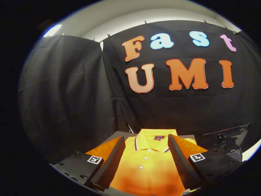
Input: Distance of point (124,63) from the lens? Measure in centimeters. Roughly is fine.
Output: approx. 102 cm
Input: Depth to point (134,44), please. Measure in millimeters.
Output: approx. 892 mm
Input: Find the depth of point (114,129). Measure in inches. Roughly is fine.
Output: approx. 43 in
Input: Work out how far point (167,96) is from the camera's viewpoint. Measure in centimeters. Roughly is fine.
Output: approx. 82 cm
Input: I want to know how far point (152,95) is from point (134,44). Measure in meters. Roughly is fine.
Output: approx. 0.73 m
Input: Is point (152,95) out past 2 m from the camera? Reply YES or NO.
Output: NO
